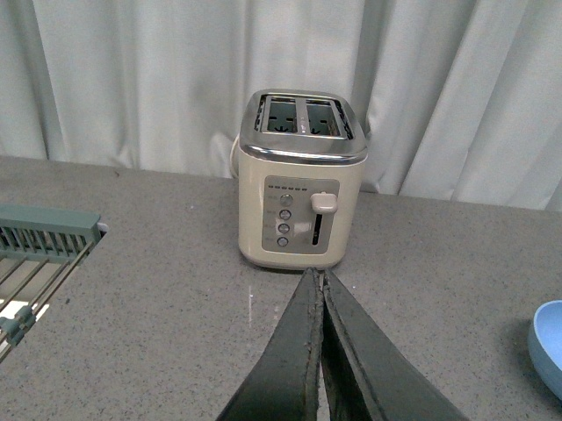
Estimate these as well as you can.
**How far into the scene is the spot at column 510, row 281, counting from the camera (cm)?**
50.1 centimetres.

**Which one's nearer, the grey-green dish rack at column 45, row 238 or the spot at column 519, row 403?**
The spot at column 519, row 403.

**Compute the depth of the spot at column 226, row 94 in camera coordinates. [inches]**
24.6 inches.

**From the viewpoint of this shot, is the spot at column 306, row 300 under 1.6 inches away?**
No.

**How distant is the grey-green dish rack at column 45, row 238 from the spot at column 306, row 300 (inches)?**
24.7 inches.

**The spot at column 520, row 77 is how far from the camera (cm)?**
54.4 centimetres.

